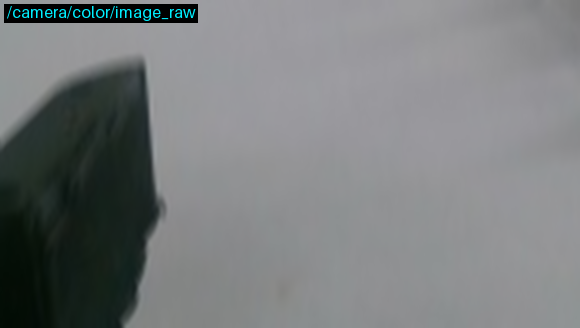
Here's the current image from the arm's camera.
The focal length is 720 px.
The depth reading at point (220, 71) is 232 millimeters.
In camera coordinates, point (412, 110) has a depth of 224 millimeters.
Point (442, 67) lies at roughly 237 millimeters from the camera.
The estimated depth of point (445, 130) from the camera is 219 millimeters.
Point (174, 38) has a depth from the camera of 241 millimeters.
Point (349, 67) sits 235 millimeters from the camera.
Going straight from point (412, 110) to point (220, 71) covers 63 millimeters.
